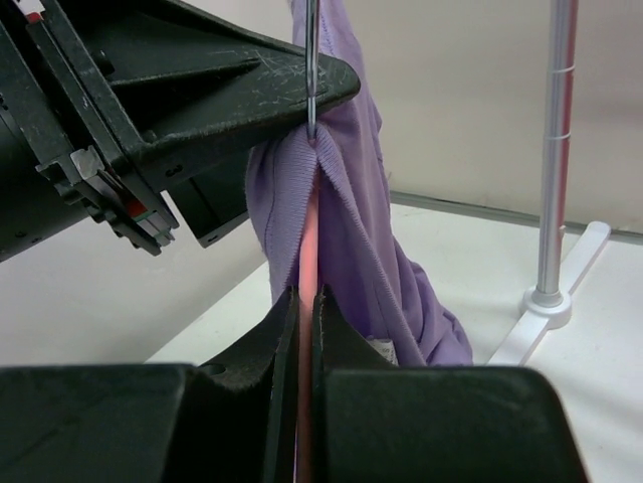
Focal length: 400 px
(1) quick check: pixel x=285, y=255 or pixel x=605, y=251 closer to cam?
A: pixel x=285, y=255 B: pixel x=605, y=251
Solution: A: pixel x=285, y=255
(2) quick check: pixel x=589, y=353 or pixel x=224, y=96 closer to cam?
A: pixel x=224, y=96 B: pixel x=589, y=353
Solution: A: pixel x=224, y=96
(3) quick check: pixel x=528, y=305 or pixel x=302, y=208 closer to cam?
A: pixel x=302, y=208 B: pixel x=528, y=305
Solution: A: pixel x=302, y=208
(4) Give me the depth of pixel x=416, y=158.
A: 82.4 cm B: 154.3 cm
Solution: A: 82.4 cm
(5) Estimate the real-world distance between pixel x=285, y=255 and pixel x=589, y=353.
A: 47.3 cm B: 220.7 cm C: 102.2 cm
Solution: A: 47.3 cm
